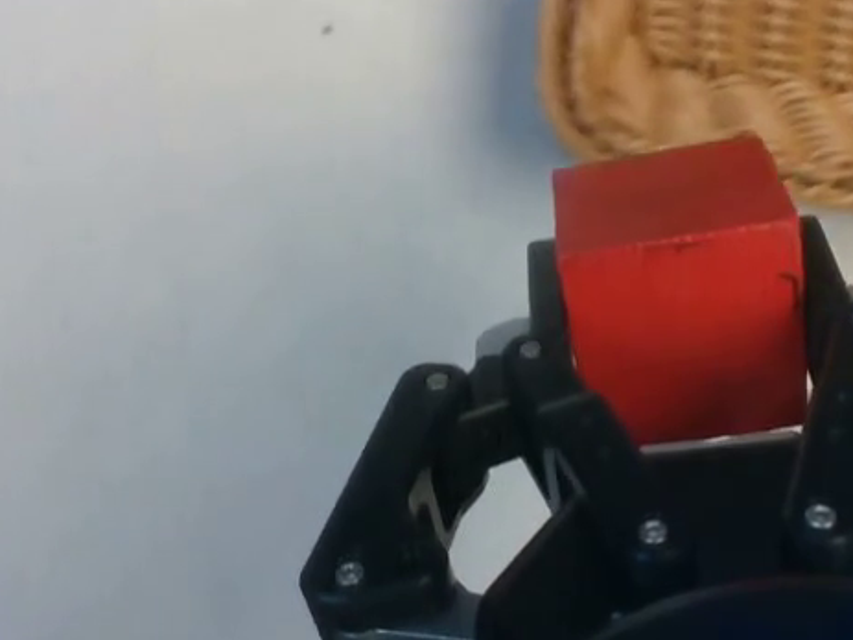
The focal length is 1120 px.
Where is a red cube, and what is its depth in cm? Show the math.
Position in the image: (680, 279)
Edges: (565, 315), (803, 274)
Size in pixels = √((803 - 565)² + (315 - 274)²) = 242 px
Physical size ≈ 4.1 cm
Distance = focal length · physical size / size in pixels = 1120 · 4.1 / 242 = 19.0 cm
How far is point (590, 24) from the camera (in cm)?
33.6
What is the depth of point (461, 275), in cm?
42.9
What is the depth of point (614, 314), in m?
0.194
